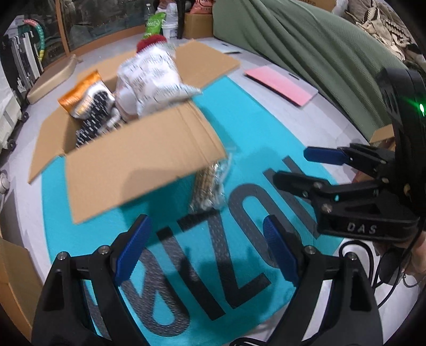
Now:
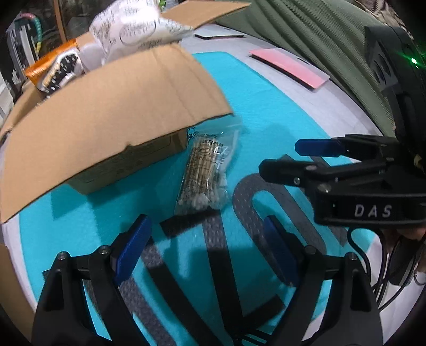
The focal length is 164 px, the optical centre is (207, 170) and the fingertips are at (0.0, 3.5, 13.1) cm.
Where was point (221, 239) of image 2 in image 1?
[221, 231]
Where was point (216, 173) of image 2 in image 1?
[216, 184]
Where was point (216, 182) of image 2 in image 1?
[216, 191]
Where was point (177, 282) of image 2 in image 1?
[191, 264]
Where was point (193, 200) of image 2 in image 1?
[201, 204]
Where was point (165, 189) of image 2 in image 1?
[179, 195]
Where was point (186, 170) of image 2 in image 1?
[194, 182]
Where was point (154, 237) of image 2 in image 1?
[173, 230]
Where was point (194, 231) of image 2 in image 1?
[202, 225]
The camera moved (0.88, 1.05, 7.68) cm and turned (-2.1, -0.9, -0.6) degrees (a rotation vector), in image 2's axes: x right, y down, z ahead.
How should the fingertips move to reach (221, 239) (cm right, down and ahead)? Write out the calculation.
Same point in image 1: (221, 231)
Lens distortion: small
With the camera's turn undone = (221, 231) rotated by (2.1, 0.9, 0.6) degrees = (223, 224)
Shift in y = 224 - 239 = -15 px
Pixels from centre = 224 - 170 = 54 px
Depth = (focal length * move down - pixels from centre * move ahead) / shift = (164 * 1.05 - 54 * 7.68) / (-15) = (172.2 - 414.72) / (-15) = -242.52 / (-15) = 16.2 cm
Right of the camera: about 1.4 cm
Down from the camera: about 7.4 cm
From the fingertips = (right, down, depth) - fingertips = (1.4, 7.4, 16.2) - (0.0, 3.5, 13.1) = (1.4, 3.9, 3.1) cm
Between the fingers? no
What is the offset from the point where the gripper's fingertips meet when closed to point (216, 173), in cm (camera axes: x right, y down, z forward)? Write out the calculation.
Same point in image 1: (216, 184)
Lens distortion: small
With the camera's turn undone = (216, 184) rotated by (2.1, 0.9, 0.6) degrees = (218, 178)
Shift in y = 178 - 173 = 5 px, too small to triangulate
Depth: about 19.4 cm
Right of the camera: about 1.0 cm
Down from the camera: about 0.5 cm
From the fingertips = (right, down, depth) - fingertips = (1.0, 0.5, 19.4) - (0.0, 3.5, 13.1) = (1.0, -3.0, 6.3) cm
Between the fingers? no
